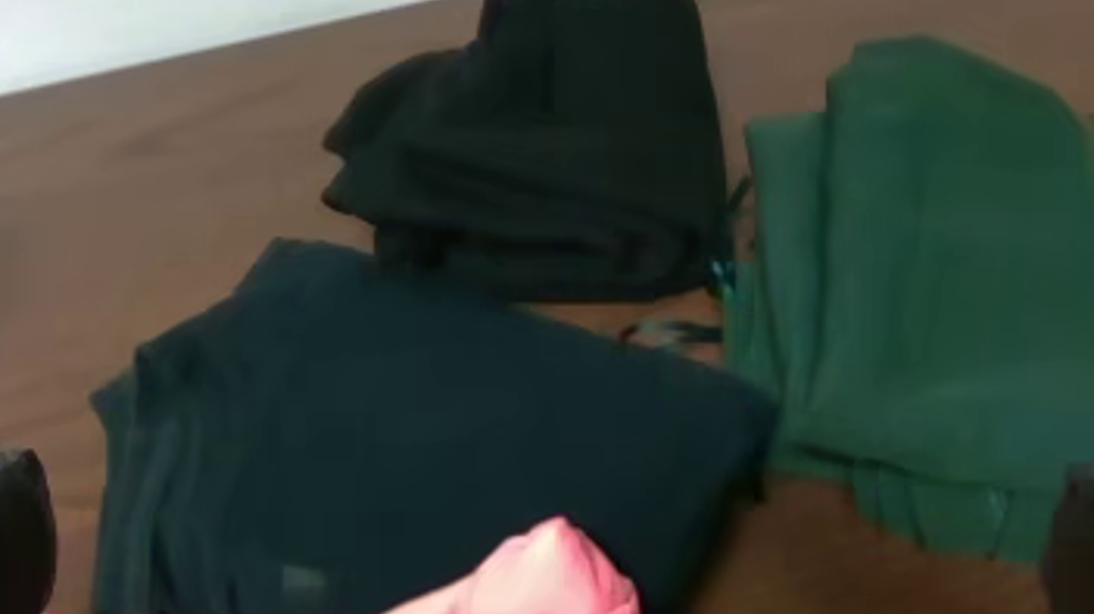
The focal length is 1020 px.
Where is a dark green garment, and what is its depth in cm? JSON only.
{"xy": [986, 328], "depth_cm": 26.2}
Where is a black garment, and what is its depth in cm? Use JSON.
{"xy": [531, 176], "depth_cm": 34.5}
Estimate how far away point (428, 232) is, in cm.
35.6
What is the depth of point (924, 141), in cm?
28.9
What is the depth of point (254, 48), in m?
0.599
